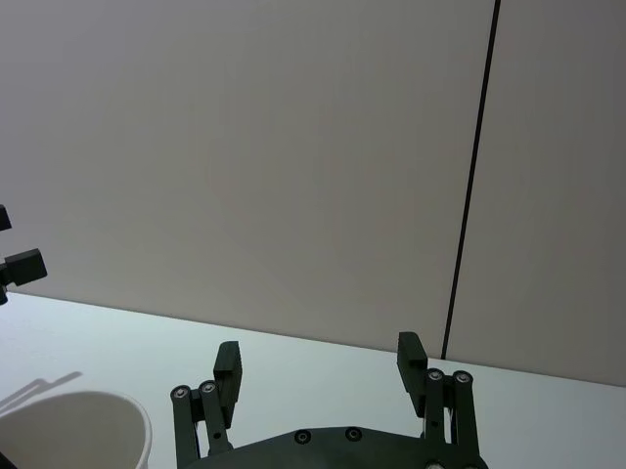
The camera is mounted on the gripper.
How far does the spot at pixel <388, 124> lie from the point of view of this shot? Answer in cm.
35.0 cm

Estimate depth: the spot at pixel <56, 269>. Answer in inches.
20.7 in

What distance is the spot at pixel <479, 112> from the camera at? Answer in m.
0.327 m

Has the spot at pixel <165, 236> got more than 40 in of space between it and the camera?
no

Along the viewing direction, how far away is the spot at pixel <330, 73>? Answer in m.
0.348 m

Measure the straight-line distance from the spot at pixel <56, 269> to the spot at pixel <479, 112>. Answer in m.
0.553 m

